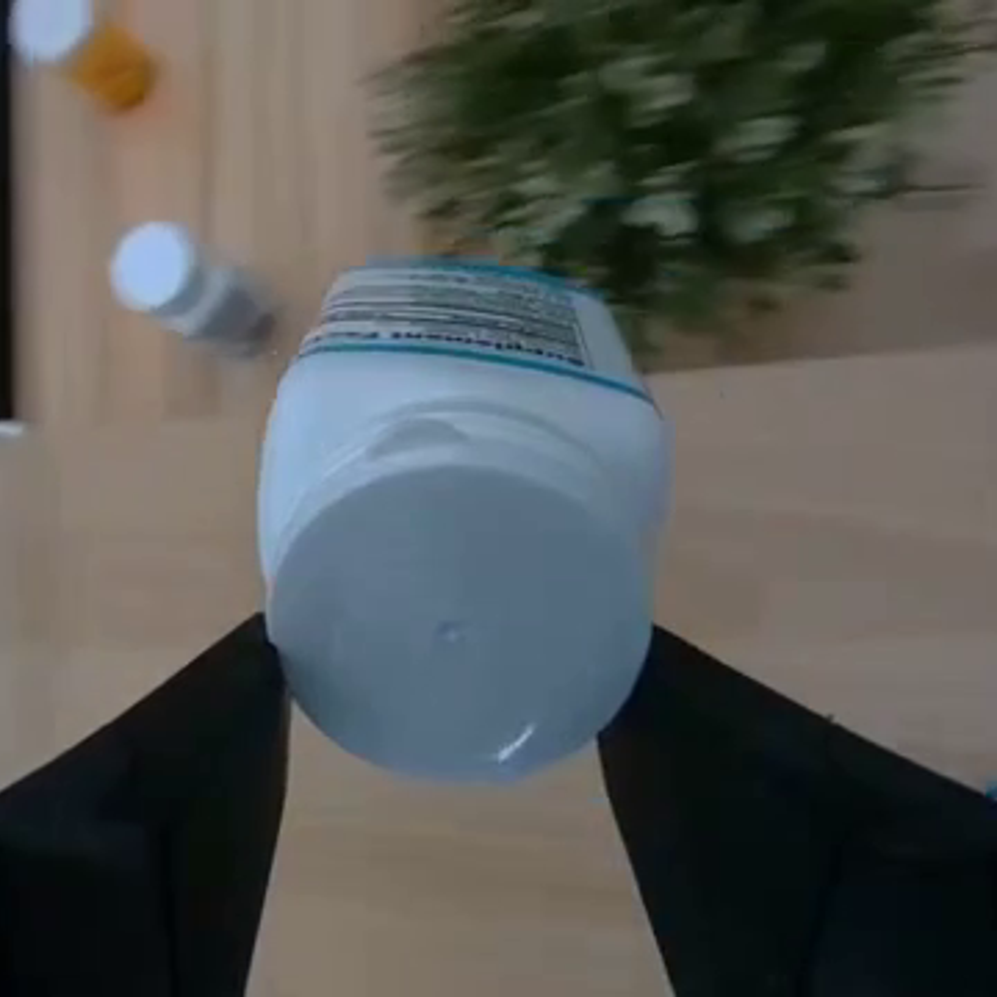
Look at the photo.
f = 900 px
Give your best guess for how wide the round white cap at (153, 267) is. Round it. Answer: Approx. 4cm.
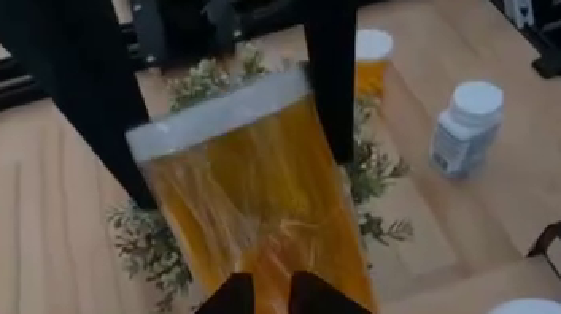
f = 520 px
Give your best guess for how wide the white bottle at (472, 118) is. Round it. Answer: Approx. 5cm.
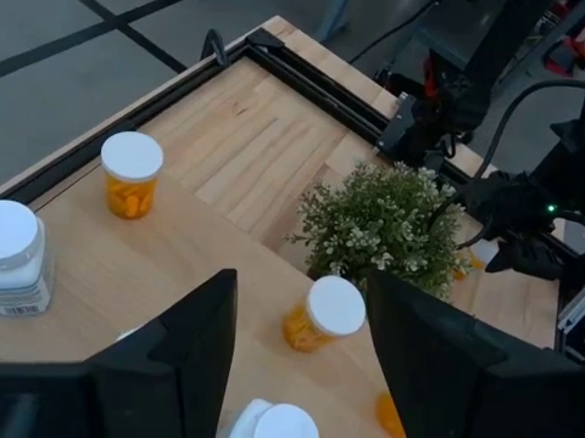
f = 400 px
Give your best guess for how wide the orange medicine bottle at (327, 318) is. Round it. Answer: Approx. 4cm.
